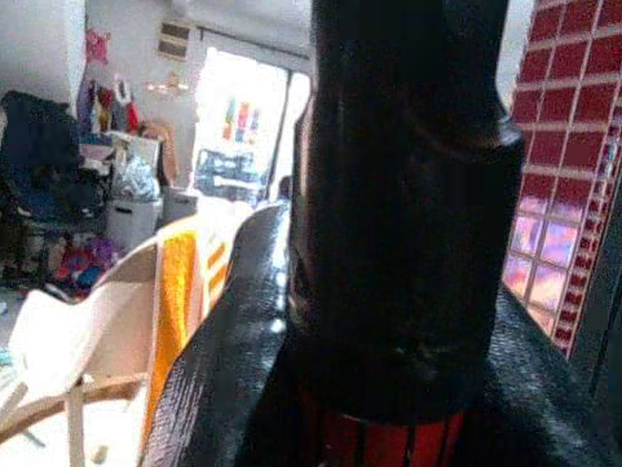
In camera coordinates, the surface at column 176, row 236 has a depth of 92.0cm.
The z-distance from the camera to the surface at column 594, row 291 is 56.9cm.
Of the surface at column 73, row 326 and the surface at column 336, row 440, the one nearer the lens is the surface at column 336, row 440.
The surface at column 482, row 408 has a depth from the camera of 5.7cm.
